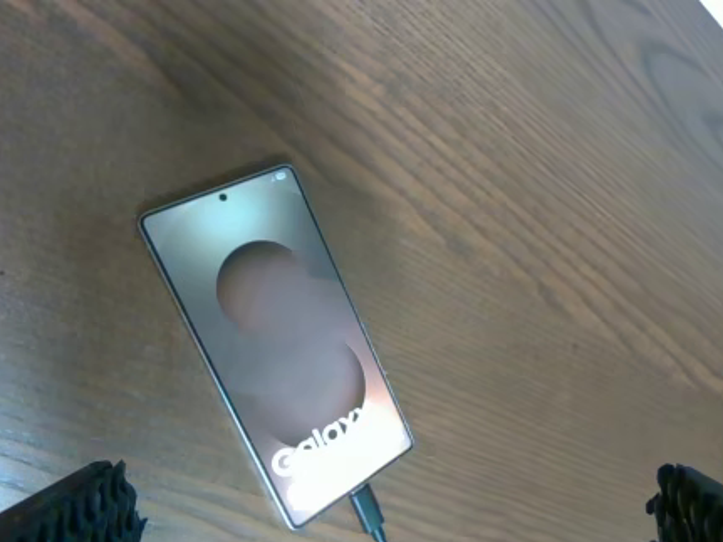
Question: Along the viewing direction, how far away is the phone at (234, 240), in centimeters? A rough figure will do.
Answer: About 25 centimeters.

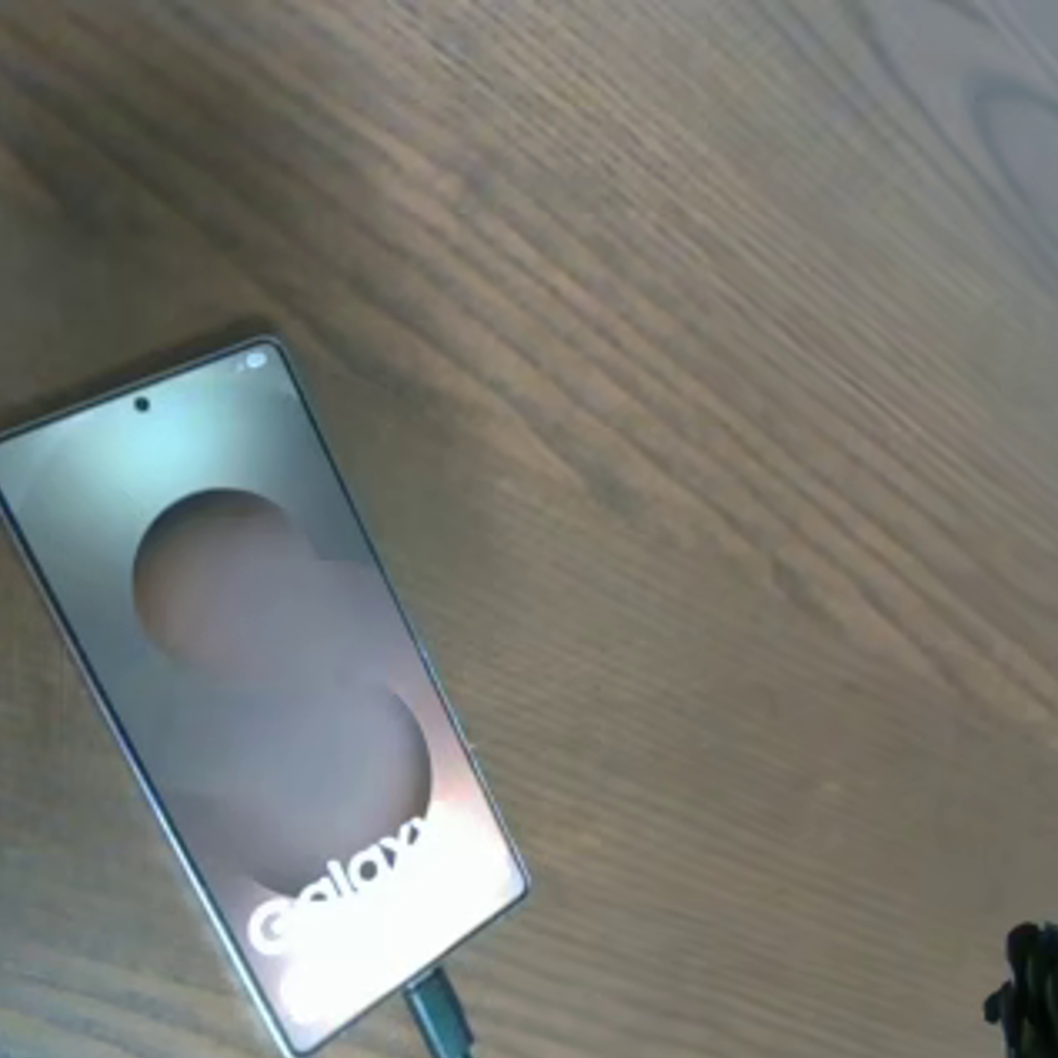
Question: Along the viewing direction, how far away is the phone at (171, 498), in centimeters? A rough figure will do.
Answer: About 25 centimeters.

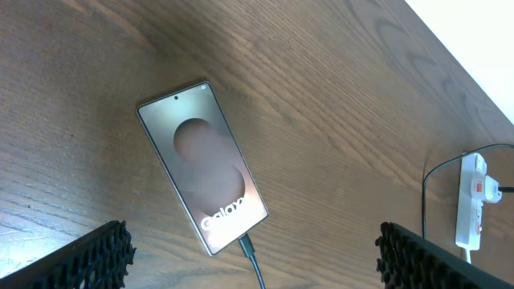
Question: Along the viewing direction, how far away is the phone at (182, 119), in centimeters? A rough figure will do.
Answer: About 25 centimeters.

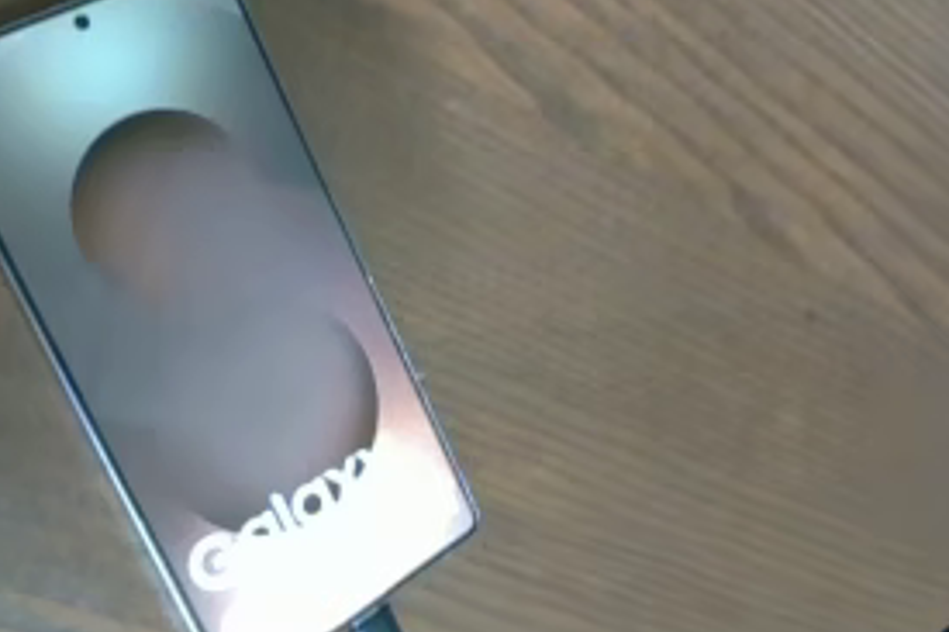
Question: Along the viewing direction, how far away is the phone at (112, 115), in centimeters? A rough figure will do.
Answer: About 25 centimeters.

